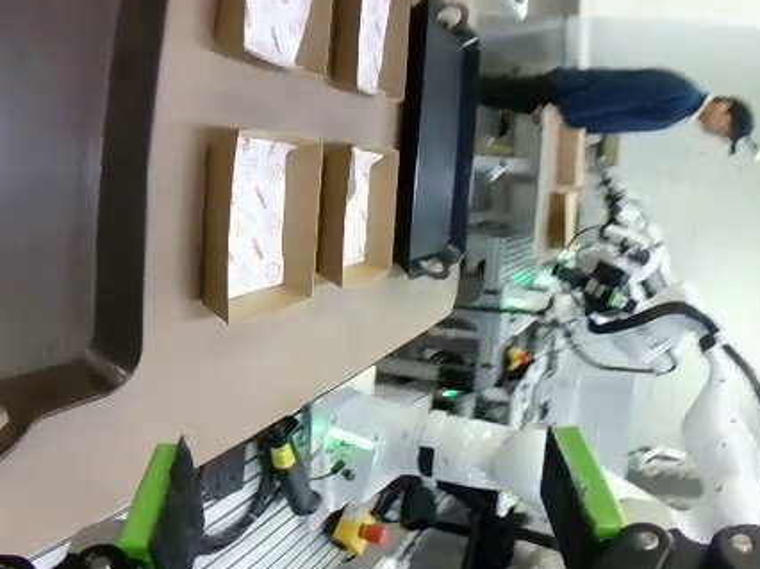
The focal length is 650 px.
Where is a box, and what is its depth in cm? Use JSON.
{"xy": [305, 159], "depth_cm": 58.0}
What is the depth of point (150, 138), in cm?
37.1
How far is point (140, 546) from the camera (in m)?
0.09
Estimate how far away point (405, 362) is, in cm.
273.4
